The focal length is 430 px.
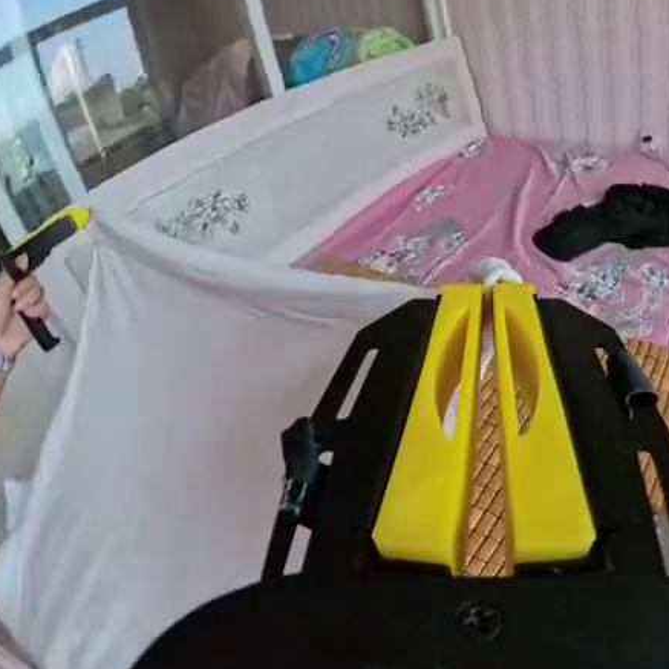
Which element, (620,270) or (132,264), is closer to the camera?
(620,270)

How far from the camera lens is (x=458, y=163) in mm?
1943

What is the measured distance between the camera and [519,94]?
5.858 feet

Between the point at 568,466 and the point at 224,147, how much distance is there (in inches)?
59.75

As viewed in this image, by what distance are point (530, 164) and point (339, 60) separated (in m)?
1.012

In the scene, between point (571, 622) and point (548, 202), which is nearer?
point (571, 622)

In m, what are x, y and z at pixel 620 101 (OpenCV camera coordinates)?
(1.225, -1.055, 1.432)

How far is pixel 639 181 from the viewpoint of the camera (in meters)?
1.330

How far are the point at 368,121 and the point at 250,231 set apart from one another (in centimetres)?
67.8

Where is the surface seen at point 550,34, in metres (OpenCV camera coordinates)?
(0.892, -1.378, 1.470)

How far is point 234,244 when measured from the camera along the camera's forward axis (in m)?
1.480

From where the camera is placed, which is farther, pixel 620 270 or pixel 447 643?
pixel 620 270

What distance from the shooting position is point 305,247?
5.419ft

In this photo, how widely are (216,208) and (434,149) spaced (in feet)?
3.583

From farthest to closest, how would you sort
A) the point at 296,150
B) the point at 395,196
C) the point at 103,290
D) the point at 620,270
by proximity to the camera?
the point at 395,196, the point at 296,150, the point at 103,290, the point at 620,270

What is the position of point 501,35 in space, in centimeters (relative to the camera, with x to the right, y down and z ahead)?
(71.5, -145.2, 164.9)

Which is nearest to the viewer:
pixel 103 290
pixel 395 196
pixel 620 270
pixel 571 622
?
pixel 571 622

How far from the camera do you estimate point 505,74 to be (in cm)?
176.8

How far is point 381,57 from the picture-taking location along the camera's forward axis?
1.668 metres

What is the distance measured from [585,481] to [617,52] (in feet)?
6.800

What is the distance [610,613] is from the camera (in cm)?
4.1

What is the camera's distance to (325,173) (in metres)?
1.614

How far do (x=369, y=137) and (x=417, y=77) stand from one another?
0.412m
